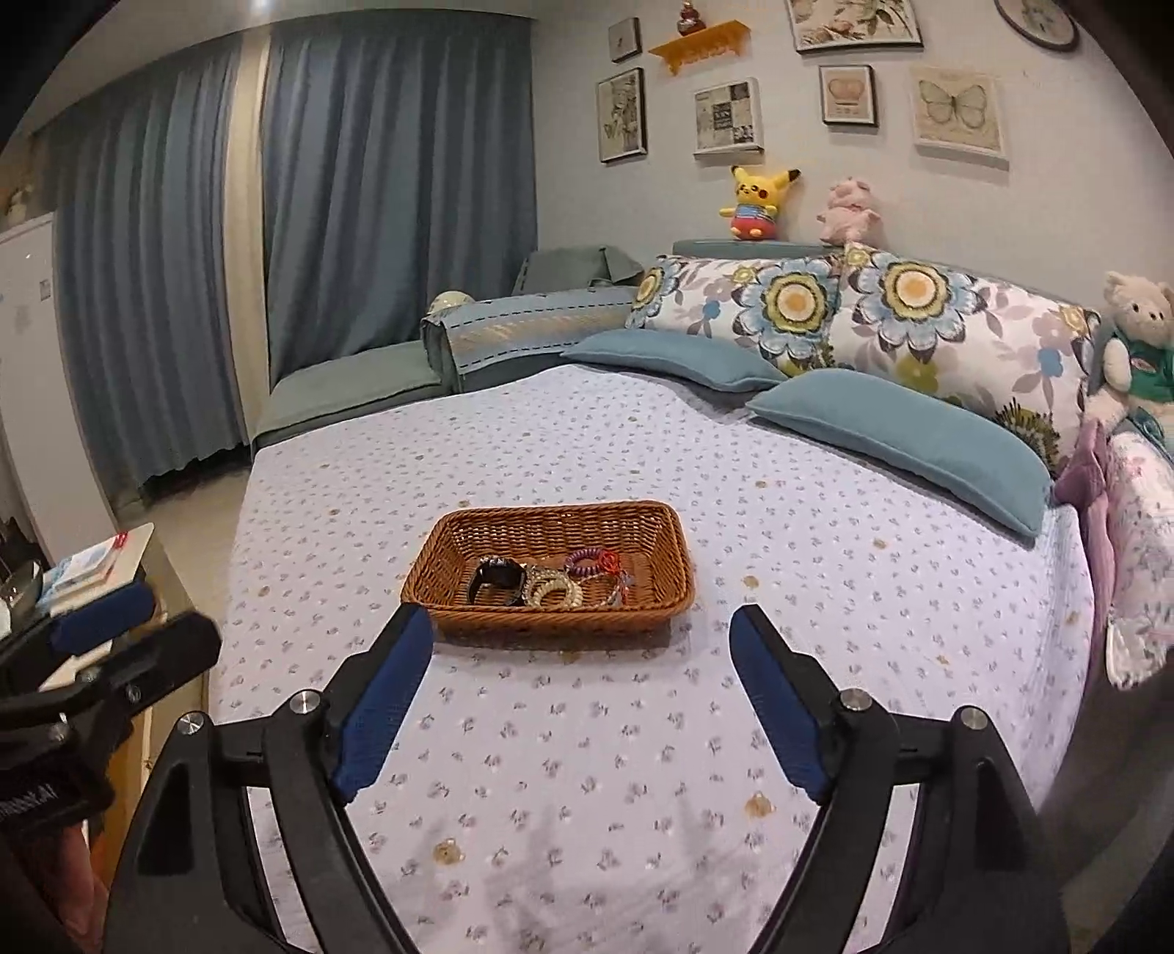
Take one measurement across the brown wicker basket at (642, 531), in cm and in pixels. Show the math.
True size ≈ 29.0 cm
Opposite edges: (405, 580), (690, 566)
Apparent size = √((690 - 405)² + (580 - 566)²) = 285 px
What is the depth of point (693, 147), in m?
1.314
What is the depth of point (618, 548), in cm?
54.4
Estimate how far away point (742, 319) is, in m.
1.055
